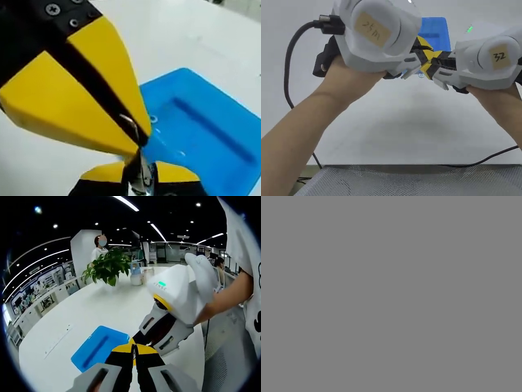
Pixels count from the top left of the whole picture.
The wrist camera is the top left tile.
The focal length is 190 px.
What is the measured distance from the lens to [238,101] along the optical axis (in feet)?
0.981

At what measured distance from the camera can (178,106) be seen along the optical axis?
0.917 feet

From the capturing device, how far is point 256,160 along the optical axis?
0.188 metres

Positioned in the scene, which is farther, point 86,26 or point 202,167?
point 202,167

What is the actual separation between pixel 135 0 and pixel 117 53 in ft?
2.571

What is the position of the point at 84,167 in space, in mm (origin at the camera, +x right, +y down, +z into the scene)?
(-52, 79, 200)

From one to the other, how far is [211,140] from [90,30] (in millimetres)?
225

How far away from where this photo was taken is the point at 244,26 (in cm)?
64.4

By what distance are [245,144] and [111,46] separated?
23.1cm

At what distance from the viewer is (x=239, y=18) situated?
28.68 inches

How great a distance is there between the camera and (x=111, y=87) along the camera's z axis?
6.5 centimetres

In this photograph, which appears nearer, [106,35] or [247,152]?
[106,35]

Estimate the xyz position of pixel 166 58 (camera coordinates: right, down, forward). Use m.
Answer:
(0.076, -0.083, 0.388)

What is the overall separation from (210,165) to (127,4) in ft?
2.203

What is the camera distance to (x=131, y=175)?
0.303 ft

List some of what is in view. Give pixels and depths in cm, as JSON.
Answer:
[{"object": "tweezers", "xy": [140, 175], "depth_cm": 9.1}]

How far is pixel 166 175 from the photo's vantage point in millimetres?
89
